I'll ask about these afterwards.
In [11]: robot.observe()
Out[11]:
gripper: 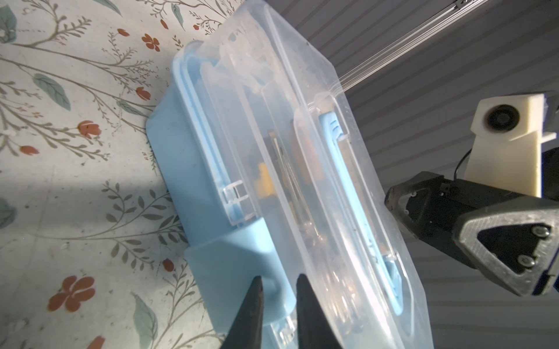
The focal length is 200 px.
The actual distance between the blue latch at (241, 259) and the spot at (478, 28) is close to eighty-four centimetres.
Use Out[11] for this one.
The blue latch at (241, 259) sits ten centimetres from the camera.
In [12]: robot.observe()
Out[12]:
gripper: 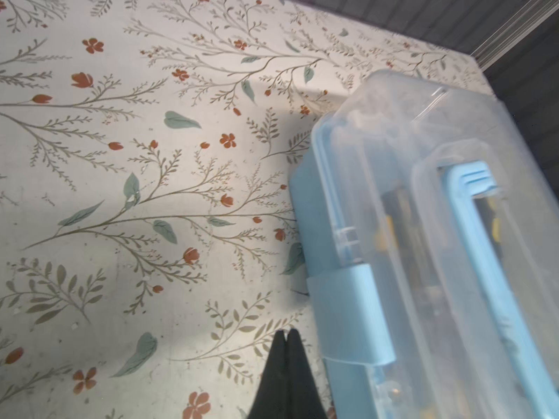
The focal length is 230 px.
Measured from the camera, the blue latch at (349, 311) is twelve centimetres away.
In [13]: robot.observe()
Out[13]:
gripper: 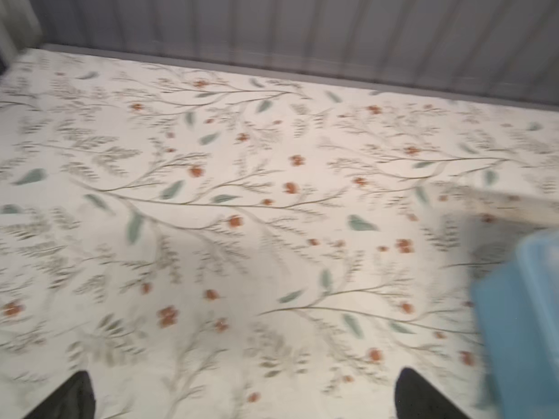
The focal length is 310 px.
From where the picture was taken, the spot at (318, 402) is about twenty-three centimetres away.
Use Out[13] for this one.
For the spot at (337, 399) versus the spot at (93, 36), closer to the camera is the spot at (337, 399).
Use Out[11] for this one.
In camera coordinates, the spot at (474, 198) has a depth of eighteen centimetres.
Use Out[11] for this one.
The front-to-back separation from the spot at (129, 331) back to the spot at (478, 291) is forty centimetres.
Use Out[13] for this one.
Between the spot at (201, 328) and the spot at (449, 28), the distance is forty-seven centimetres.
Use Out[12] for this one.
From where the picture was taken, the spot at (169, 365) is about sixteen centimetres away.
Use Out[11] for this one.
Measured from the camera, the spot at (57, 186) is eleven centimetres away.
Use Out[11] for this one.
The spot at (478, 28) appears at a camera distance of fifty-five centimetres.
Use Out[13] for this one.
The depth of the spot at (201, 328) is twenty-five centimetres.
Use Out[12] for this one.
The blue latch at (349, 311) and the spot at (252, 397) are ten centimetres apart.
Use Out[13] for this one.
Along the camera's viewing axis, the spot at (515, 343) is twenty-five centimetres out.
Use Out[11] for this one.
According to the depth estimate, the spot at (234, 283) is eleven centimetres from the camera.
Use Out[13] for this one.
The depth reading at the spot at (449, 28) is forty-four centimetres.
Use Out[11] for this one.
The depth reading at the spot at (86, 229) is twelve centimetres.
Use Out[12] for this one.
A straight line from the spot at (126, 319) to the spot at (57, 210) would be nine centimetres long.
